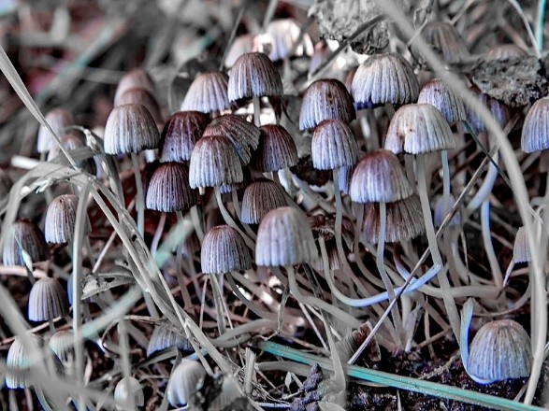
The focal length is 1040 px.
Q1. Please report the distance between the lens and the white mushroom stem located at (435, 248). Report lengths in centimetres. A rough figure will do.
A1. 20 cm

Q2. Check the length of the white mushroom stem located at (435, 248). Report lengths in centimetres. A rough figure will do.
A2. 4 cm

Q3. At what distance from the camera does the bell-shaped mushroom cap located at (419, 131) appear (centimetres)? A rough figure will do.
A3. 19 cm

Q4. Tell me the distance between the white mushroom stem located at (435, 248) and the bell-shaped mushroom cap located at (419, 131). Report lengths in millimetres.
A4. 23 mm

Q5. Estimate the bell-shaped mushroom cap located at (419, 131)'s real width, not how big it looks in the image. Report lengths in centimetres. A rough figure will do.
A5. 1 cm

